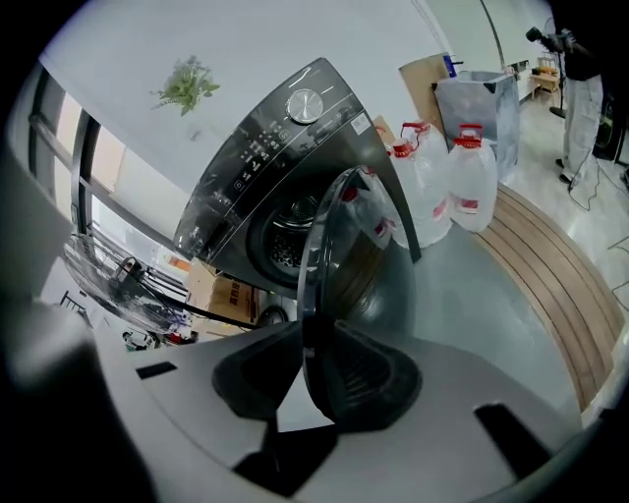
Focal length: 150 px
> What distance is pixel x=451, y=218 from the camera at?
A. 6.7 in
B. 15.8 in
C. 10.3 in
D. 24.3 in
D
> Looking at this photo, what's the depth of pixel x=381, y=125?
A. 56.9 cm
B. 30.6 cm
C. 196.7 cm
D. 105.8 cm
A
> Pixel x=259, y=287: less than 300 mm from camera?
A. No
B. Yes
A
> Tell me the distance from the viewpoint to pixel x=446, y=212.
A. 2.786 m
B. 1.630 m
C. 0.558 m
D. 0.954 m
C
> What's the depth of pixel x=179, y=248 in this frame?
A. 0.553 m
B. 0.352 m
B
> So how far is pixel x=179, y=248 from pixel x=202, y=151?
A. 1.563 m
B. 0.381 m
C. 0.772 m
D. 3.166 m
C
